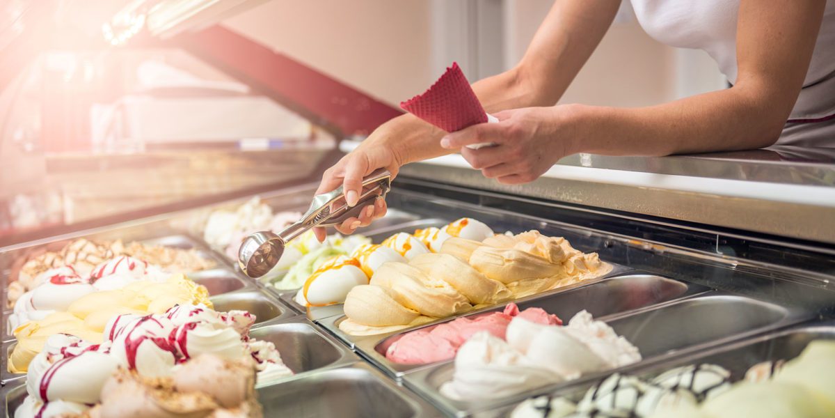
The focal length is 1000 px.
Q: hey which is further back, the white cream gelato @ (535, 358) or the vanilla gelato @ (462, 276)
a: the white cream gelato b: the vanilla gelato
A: b: the vanilla gelato
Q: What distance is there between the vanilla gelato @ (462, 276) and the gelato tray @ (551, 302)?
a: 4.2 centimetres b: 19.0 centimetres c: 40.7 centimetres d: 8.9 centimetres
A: d: 8.9 centimetres
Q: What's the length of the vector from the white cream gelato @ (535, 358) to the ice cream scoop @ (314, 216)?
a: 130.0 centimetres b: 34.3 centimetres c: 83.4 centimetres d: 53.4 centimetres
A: b: 34.3 centimetres
